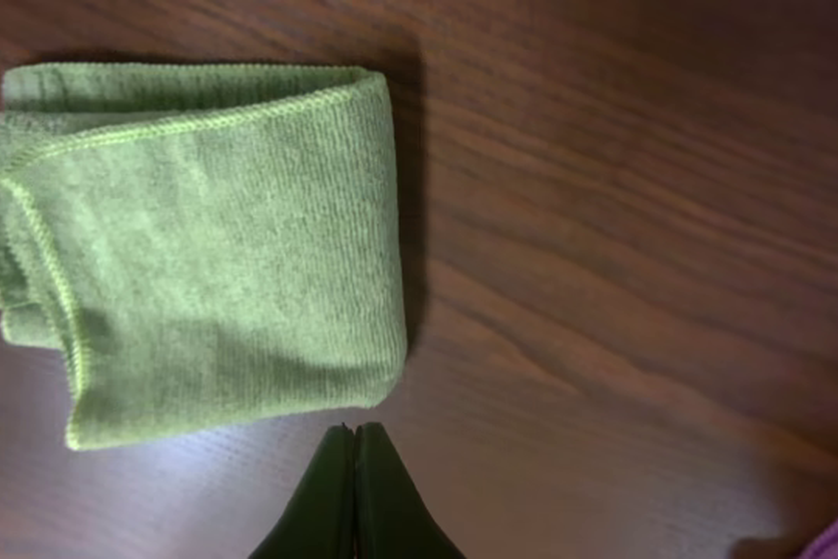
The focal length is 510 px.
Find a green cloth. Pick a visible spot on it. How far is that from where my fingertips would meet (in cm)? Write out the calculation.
Where the fingertips would meet: at (346, 462), depth ≈ 9.5 cm
Green cloth: at (174, 191), depth ≈ 16.6 cm
Forward = object depth - fingertip depth = 16.6 - 9.5 = 7.1 cm
Right of the fingertips ≈ -5.7 cm
Down from the fingertips ≈ -6.3 cm
Distance = sqrt(forward^2 + right^2 + down^2) = sqrt(7.1^2 + (-5.7)^2 + (-6.3)^2) = 11.1 cm
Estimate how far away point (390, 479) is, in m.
0.070
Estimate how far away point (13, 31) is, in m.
0.191
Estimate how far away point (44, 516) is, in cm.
26.1
